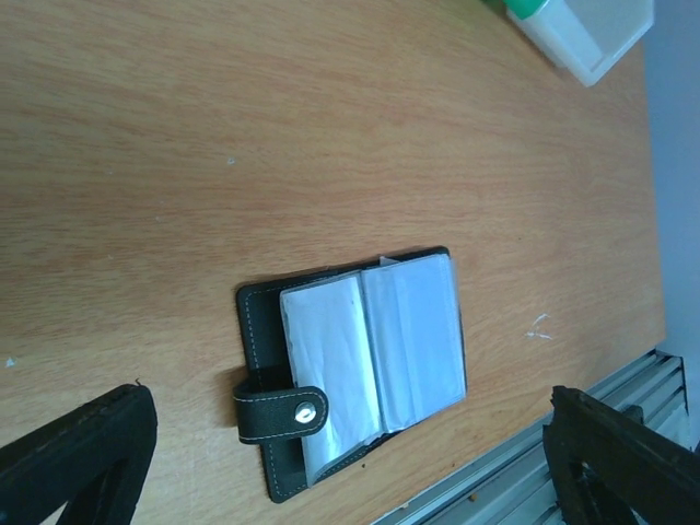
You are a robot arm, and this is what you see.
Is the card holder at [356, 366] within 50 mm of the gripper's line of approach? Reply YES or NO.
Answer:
NO
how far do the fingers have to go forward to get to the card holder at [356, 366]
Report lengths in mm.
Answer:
110 mm
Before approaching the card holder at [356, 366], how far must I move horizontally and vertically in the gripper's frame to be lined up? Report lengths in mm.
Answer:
right by 3 mm / down by 80 mm
